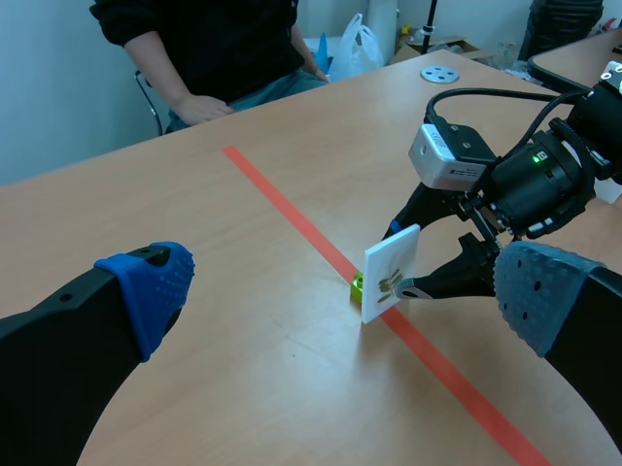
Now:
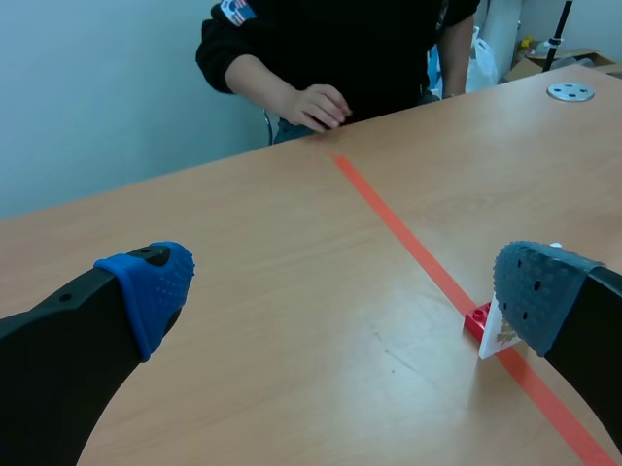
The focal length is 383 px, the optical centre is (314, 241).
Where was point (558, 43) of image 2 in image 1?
[431, 30]
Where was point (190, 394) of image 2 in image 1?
hidden
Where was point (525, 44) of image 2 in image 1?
[405, 31]
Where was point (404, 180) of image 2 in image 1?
[294, 164]
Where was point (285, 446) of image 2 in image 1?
[188, 450]
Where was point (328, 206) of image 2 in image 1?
[219, 197]
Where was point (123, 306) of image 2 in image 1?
on the gripper
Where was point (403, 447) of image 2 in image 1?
[308, 426]
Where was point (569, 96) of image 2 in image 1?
[438, 78]
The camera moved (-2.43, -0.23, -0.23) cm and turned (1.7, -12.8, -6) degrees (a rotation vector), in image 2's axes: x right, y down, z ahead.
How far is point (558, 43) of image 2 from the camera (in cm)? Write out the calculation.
Same point in image 1: (431, 30)
Lens distortion: small
Corrected for the turn = (431, 30) rotated by (-1.7, 12.8, 6) degrees = (554, 42)
Parallax in x = 554 - 558 = -4 px, too small to triangulate
Depth by eye ≈ 166.2 cm
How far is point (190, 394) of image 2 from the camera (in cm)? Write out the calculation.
Same point in image 1: hidden, so can't triangulate
Depth by eye ≈ 35.2 cm
